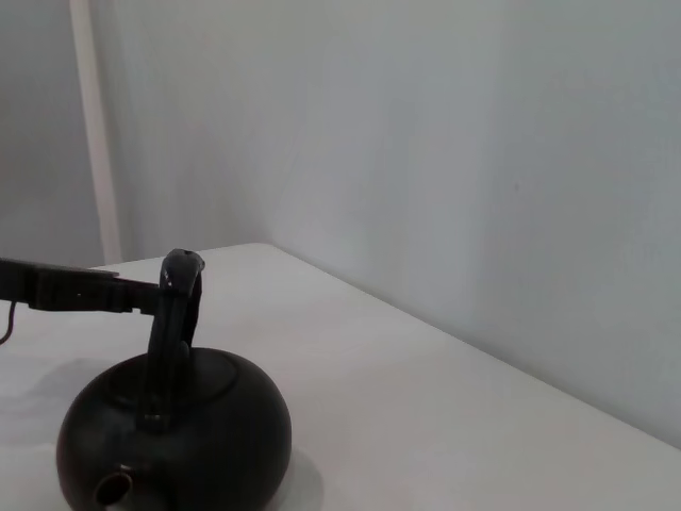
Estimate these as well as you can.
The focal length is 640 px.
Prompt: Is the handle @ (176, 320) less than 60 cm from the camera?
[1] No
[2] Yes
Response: 2

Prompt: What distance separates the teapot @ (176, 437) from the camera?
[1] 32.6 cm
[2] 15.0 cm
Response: 1

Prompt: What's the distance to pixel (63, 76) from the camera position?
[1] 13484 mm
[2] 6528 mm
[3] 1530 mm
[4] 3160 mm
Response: 3

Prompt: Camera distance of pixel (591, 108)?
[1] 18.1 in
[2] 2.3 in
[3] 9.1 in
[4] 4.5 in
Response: 1

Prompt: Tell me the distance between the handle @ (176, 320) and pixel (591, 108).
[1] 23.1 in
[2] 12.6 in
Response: 2

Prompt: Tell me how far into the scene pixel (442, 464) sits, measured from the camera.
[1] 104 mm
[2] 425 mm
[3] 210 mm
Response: 2

